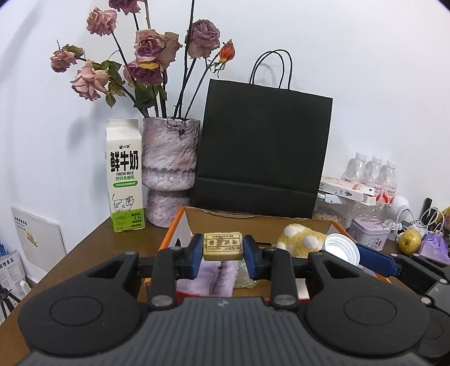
Prompt: Edge to edge, how wide is the black paper bag located at (x=261, y=152), in centimeters?
Response: 25.2

Prompt: How far away does the black paper bag located at (x=261, y=152) sit from the point where this was shot, in centimeters?
Response: 40.2

Prompt: The milk carton located at (x=123, y=180) — depth, in centimeters?
Response: 38.8

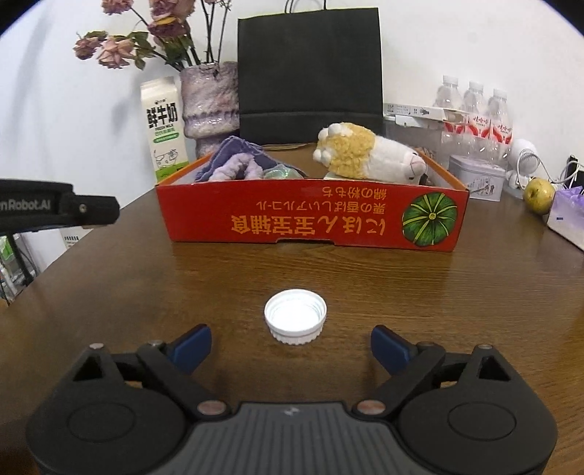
Prompt: Edge to edge, how wide is the white bottle cap located at (x=296, y=322), in centimeters?
Response: 4.0

Prompt: How far away does the red box located at (x=310, y=219) sit from the point where this was shot, in centimeters?
Response: 26.0

Prompt: The white bottle cap located at (x=296, y=322) — depth, in centimeters?
Response: 17.0

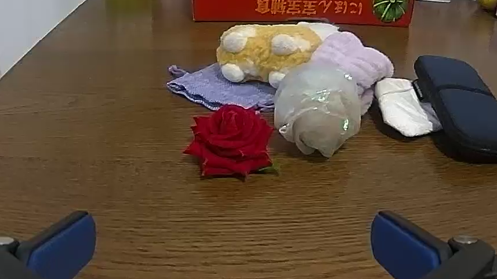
Prompt: How far away does the white pouch located at (x=404, y=107) sit from the point where this was shot, in centimeters?
Response: 34.9

Prompt: The yellow plush toy located at (x=265, y=52) — depth, in centimeters?
Response: 37.8

